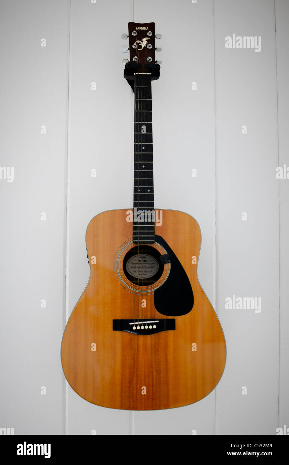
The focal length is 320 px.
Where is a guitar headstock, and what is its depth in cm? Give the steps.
Location: (142, 44)
Edge pixels: (140, 23), (143, 72)
Size in pixels = √((143 - 140)² + (72 - 23)²) = 49 px
Physical size ≈ 13.4 cm
Distance from the camera = focal length × physical size / size in pixels = 320 × 13.4 / 49 = 87.5 cm
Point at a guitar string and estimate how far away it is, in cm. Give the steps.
Location: (134, 201)
Edge pixels: (134, 78), (134, 325)
Size in pixels = 325 - 78 = 247 px
Physical size ≈ 64.9 cm
Distance from the camera = focal length × physical size / size in pixels = 320 × 64.9 / 247 = 84.1 cm
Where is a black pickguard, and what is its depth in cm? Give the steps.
Location: (173, 288)
Edge pixels: (160, 236), (176, 315)
Size in pixels = √((176 - 160)² + (315 - 236)²) = 81 px
Physical size ≈ 20.8 cm
Distance from the camera = focal length × physical size / size in pixels = 320 × 20.8 / 81 = 82.2 cm
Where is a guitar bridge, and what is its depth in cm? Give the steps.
Location: (144, 325)
Edge pixels: (113, 326), (175, 325)
Size in pixels = √((175 - 113)² + (326 - 325)²) = 62 px
Physical size ≈ 15.8 cm
Distance from the camera = focal length × physical size / size in pixels = 320 × 15.8 / 62 = 81.5 cm
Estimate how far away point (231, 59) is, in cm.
103.9
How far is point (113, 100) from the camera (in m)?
1.013
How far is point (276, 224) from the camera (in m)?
1.035
